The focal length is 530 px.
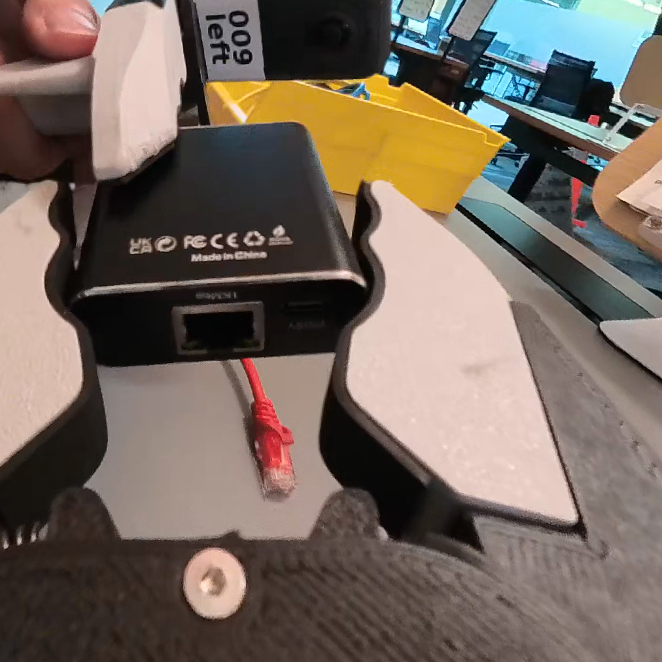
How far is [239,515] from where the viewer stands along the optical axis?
0.218 m

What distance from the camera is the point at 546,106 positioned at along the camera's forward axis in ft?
15.027

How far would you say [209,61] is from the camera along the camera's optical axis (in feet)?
0.710

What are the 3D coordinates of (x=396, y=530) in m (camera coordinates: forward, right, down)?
(0.081, 0.007, 0.025)

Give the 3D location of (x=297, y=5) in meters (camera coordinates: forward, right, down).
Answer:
(0.197, -0.013, -0.134)

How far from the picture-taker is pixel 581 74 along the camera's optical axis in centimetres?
424.0

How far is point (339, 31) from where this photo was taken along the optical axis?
0.665 ft

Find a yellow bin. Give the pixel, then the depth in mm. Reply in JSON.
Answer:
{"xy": [388, 139], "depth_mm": 519}

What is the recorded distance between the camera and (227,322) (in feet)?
0.324

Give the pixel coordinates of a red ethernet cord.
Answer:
[269, 437]

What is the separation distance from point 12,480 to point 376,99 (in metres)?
0.735

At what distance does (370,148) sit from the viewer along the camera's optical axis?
0.522 metres

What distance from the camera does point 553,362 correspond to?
90 mm
